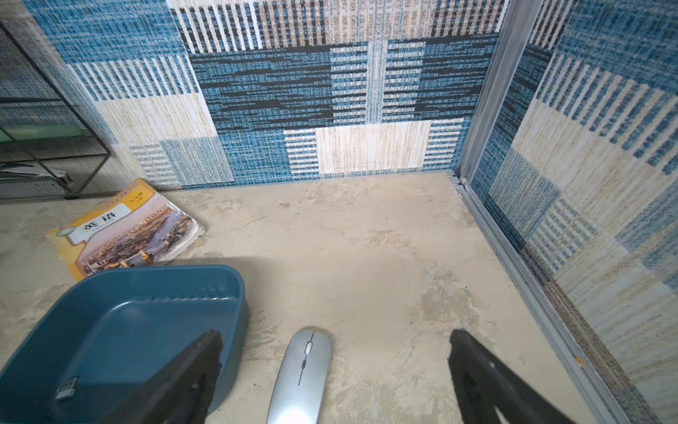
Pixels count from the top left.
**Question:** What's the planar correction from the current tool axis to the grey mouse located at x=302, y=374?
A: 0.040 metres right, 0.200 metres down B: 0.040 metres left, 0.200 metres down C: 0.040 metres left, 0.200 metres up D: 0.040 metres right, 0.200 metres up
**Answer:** B: 0.040 metres left, 0.200 metres down

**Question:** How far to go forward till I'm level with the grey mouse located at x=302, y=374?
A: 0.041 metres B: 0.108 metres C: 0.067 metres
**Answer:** B: 0.108 metres

